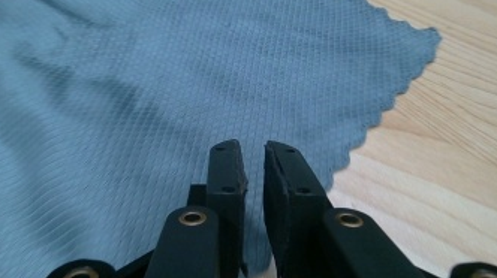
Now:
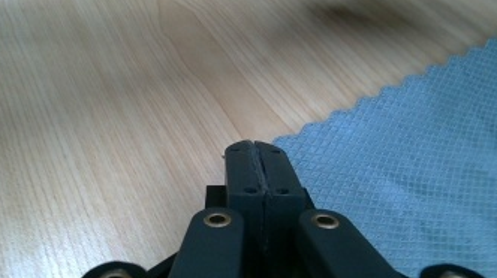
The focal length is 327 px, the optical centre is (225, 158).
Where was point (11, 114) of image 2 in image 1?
out of view
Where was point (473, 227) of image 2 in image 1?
[5, 25]
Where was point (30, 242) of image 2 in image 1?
out of view
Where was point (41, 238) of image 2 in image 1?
out of view
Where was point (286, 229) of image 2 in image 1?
on the gripper
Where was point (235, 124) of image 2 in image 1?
out of view
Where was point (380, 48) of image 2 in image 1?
out of view
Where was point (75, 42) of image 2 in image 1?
out of view
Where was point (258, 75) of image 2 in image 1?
out of view
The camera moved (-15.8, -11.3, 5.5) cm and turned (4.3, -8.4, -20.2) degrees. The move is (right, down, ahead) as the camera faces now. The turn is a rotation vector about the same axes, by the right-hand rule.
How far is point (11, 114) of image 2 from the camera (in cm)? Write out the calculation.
In image 1: out of view, so can't triangulate
Depth by eye ≈ 13.9 cm
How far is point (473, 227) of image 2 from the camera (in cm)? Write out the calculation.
In image 1: (5, 25)
Lens distortion: small
Without the rotation = (5, 25) rotated by (-4.3, 8.4, 20.2) degrees = (121, 8)
Disparity in x = 121 − 473 = -352 px
Pixels from centre = 121 − 225 = -104 px
Depth = (focal length × move right − pixels from centre × move ahead) ÷ disparity = (327 × (-15.8) − (-104) × 5.5) ÷ (-352) = (-5166.6 − (-572)) ÷ (-352) = -4594.6 ÷ (-352) = 13.1 cm
